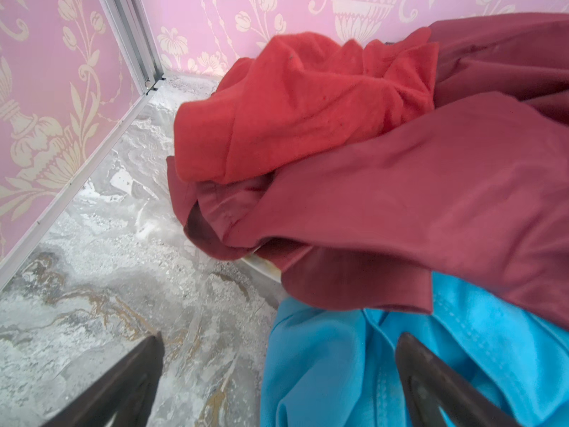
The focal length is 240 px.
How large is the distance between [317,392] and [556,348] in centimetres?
13.6

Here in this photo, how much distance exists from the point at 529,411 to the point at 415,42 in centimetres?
29.8

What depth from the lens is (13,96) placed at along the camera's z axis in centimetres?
23.2

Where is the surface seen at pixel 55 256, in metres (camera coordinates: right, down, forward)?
(-0.199, 0.035, 0.204)

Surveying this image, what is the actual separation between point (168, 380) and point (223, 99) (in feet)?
0.609

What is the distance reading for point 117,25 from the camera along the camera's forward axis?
0.333m

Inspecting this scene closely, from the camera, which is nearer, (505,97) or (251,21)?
(505,97)

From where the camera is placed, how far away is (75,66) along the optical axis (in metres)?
0.290

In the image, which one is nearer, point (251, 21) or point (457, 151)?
point (457, 151)

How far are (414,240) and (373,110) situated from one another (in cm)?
11.0

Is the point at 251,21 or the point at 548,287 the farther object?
the point at 251,21

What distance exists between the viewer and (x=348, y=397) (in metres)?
0.124

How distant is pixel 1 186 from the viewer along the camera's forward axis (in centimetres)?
23.4

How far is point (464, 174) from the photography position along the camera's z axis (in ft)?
0.397

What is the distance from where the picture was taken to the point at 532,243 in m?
0.129

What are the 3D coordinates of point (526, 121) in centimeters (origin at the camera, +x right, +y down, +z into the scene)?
(13.7, -4.9, 13.7)

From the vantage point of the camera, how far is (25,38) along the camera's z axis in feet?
0.767

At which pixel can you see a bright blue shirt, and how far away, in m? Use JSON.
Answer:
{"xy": [340, 369], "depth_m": 0.133}
